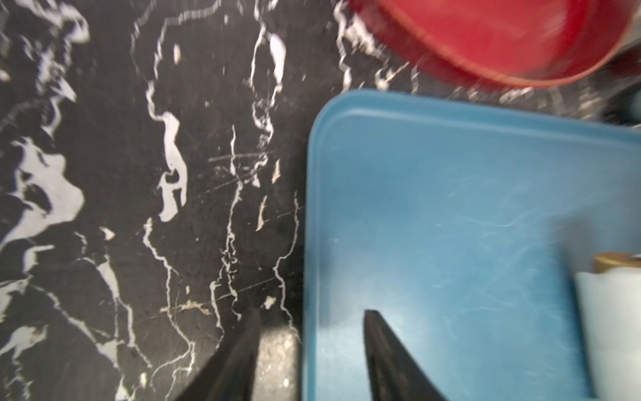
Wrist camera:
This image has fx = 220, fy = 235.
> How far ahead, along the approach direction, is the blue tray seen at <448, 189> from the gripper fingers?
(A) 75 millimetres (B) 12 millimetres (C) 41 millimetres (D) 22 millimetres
(A)
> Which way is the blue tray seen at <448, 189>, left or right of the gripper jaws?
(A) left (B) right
(B)
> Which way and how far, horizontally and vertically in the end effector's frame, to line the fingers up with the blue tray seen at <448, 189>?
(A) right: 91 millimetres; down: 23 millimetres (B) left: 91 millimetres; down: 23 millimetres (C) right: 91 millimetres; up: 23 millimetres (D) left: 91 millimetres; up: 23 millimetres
(C)
